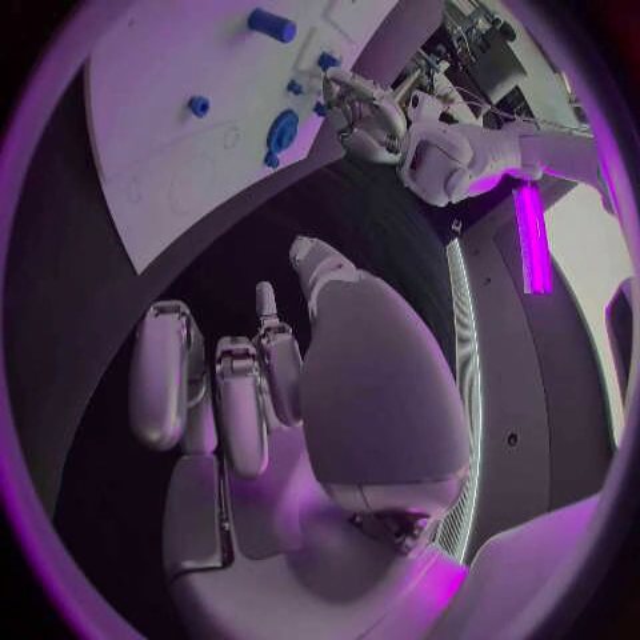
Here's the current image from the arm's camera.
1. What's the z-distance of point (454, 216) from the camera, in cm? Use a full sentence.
Along the camera's viewing axis, point (454, 216) is 231.2 centimeters out.
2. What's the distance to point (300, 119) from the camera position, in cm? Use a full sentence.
The distance from the camera to point (300, 119) is 24.0 centimeters.
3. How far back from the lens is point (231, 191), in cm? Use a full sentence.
Relative to the camera, point (231, 191) sits at a depth of 23.4 centimeters.
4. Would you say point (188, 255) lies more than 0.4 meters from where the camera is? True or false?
false
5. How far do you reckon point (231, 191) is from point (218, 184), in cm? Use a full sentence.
The direct distance between point (231, 191) and point (218, 184) works out to 4.1 centimeters.
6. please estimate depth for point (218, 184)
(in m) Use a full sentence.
Relative to the camera, point (218, 184) sits at a depth of 0.195 meters.
